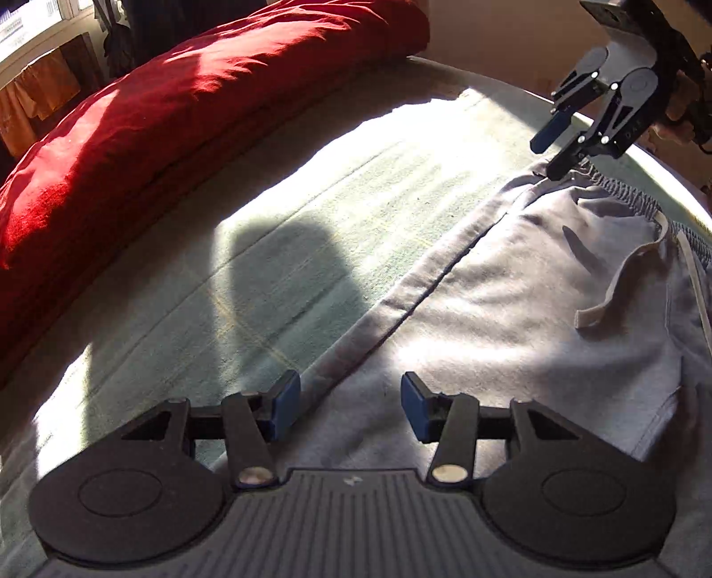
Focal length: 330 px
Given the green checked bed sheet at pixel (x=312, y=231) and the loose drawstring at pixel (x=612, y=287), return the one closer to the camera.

I'd say the loose drawstring.

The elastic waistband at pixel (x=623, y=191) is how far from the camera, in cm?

Close to 30.5 cm.

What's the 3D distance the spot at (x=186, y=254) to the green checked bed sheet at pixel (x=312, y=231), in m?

Approximately 0.140 m.

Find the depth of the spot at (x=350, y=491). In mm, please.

Around 55 mm.

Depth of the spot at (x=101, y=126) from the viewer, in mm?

I'd say 342 mm.

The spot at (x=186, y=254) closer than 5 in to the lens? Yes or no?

no

